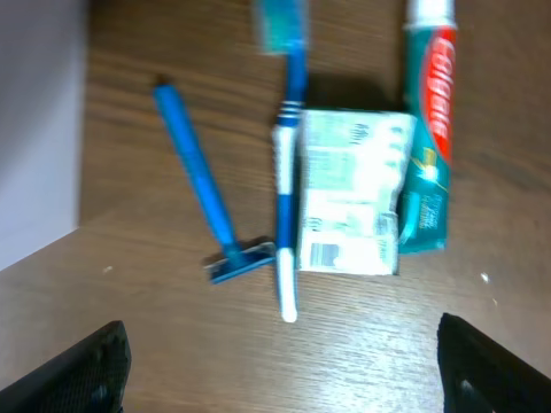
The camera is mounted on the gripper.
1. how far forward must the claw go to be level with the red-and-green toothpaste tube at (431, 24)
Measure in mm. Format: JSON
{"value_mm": 134}
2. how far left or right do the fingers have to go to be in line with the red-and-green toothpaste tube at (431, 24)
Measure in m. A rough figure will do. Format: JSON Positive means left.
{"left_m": -0.08}
